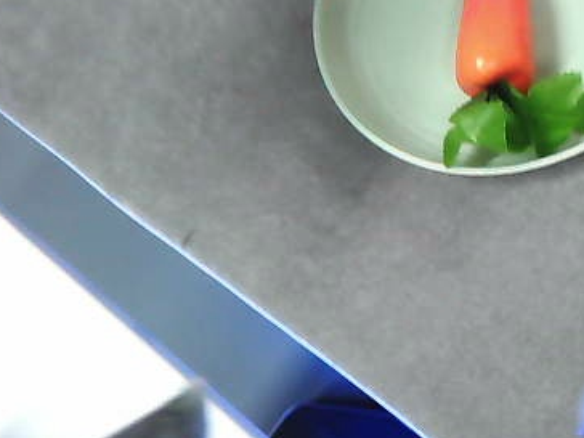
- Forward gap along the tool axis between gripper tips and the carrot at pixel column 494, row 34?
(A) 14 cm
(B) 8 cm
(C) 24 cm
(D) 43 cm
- (C)
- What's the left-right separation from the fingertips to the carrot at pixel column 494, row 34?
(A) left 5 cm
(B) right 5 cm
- (B)
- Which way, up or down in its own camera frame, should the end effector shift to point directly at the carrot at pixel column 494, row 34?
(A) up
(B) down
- (A)
